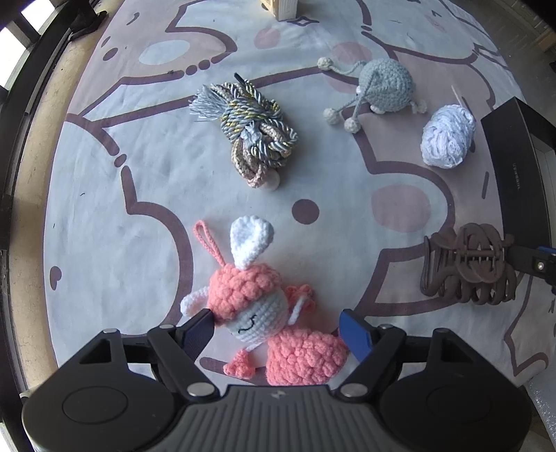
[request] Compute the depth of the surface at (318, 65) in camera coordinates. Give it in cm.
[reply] about 20.4 cm
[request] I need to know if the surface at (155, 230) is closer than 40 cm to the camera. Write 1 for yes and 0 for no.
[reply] 1
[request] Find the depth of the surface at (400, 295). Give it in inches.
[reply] about 8.2 in
